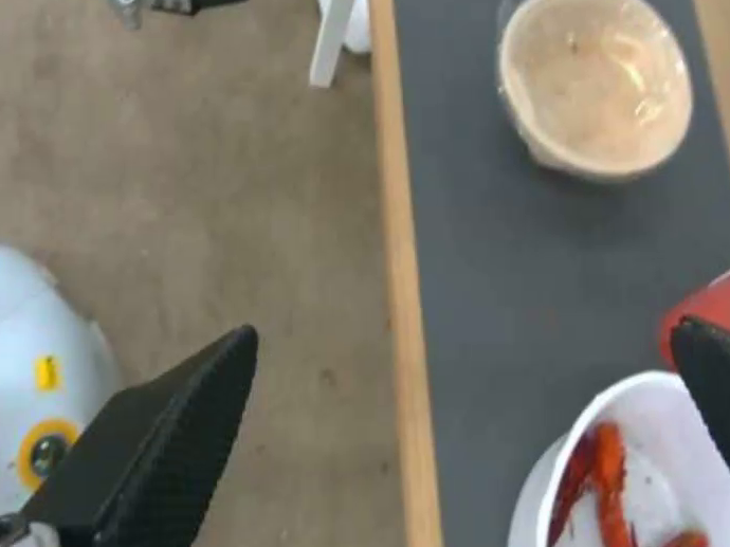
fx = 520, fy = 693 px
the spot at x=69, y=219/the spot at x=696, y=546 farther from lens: spot at x=69, y=219
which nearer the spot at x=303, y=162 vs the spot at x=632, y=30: spot at x=632, y=30
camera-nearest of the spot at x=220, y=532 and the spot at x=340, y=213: spot at x=220, y=532
